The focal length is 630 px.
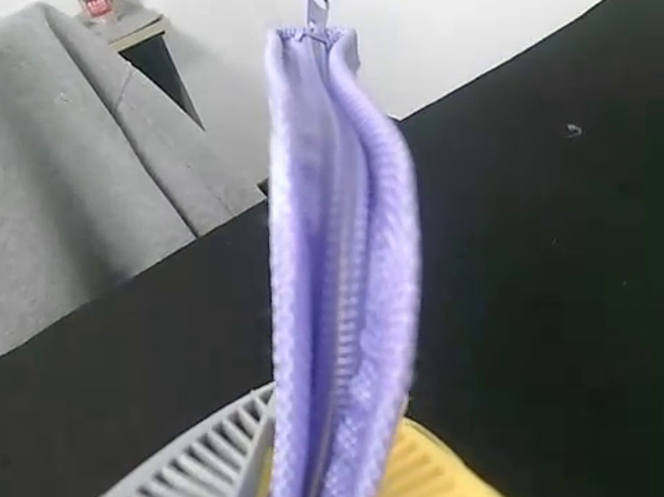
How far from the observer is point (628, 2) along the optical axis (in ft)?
2.452

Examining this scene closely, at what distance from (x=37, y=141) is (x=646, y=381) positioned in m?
0.597

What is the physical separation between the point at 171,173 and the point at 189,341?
28.1cm

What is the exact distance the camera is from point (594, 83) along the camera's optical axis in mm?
625

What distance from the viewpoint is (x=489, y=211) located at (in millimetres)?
514

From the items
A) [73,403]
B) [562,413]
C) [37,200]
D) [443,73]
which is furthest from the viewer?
[443,73]

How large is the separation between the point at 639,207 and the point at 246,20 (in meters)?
1.604

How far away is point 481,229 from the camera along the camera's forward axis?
0.499 metres

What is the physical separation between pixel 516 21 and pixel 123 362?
2.958 ft

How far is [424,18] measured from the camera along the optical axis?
1354 mm

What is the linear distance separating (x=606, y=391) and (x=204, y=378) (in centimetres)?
26.8

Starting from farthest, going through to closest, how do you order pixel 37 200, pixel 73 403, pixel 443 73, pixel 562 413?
pixel 443 73
pixel 37 200
pixel 73 403
pixel 562 413

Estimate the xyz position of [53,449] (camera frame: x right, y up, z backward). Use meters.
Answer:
(-0.199, -0.143, -0.452)

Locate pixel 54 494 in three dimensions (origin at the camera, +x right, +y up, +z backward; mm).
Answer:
(-183, -163, -419)

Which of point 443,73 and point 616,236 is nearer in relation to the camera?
point 616,236

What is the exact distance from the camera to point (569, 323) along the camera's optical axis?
1.315ft

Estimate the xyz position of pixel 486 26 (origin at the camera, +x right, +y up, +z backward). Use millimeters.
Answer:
(289, 415, -1168)

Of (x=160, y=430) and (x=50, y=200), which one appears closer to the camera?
(x=160, y=430)

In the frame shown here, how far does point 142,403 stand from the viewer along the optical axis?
46.0 cm

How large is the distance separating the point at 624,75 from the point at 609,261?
0.279 m

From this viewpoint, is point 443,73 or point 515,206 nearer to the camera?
point 515,206

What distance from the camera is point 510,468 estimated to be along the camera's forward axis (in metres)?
0.340

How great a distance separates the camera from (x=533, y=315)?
1.361ft
